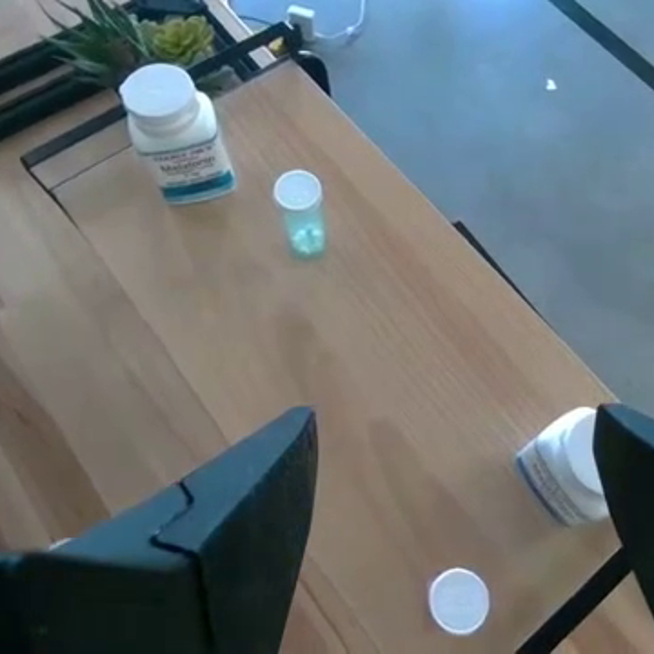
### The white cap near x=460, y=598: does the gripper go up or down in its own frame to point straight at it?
down

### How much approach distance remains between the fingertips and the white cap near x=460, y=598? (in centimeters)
10.3cm

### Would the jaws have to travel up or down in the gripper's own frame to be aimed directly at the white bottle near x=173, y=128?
up

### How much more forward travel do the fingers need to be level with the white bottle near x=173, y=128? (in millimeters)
251mm

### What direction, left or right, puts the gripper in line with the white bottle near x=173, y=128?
left

